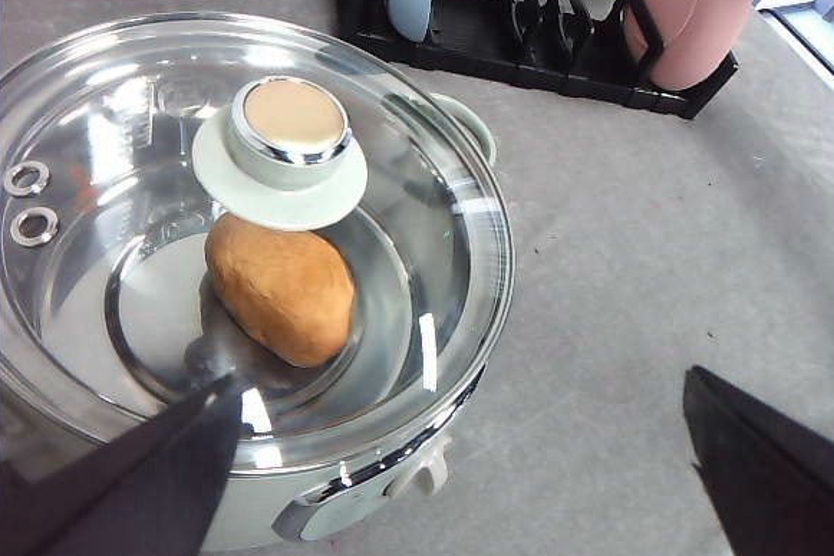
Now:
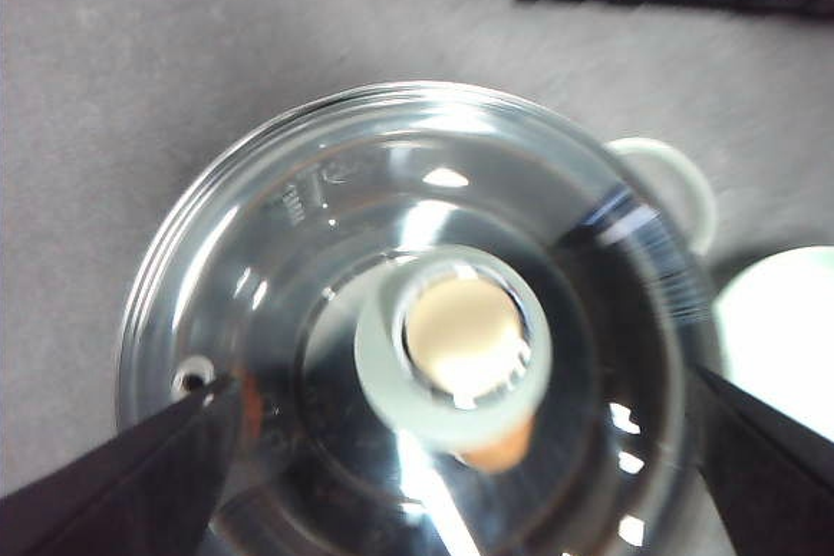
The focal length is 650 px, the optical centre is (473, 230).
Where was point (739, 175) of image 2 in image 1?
[522, 192]
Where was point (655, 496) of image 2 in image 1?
[460, 332]
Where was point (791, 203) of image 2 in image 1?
[563, 214]
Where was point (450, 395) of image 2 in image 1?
[281, 151]
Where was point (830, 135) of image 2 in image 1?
[587, 171]
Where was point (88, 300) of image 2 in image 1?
out of view
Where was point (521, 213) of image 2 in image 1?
hidden
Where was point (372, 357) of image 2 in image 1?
[209, 158]
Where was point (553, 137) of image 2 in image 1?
[367, 72]
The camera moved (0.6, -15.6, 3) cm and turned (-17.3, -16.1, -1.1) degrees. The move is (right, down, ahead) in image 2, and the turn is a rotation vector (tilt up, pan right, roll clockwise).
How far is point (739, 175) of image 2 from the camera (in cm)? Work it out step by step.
In image 1: (522, 192)
Lens distortion: small
Corrected for the turn = (522, 192) rotated by (17.3, 16.1, 1.1) degrees = (730, -23)
Disparity in y = -23 - 175 = -198 px
Pixels from centre = -23 - 230 = -253 px
Depth = (focal length × move down - pixels from centre × move ahead) / disparity = (650 × (-15.6) - (-253) × 3) / (-198) = (-10140 - (-759)) / (-198) = -9381 / (-198) = 47.4 cm
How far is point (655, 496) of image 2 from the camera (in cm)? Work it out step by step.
In image 1: (460, 332)
Lens distortion: small
Corrected for the turn = (460, 332) rotated by (17.3, 16.1, 1.1) degrees = (648, 135)
Disparity in y = 135 - 496 = -361 px
Pixels from centre = 135 - 230 = -95 px
Depth = (focal length × move down - pixels from centre × move ahead) / disparity = (650 × (-15.6) - (-95) × 3) / (-361) = (-10140 - (-285)) / (-361) = -9855 / (-361) = 27.3 cm
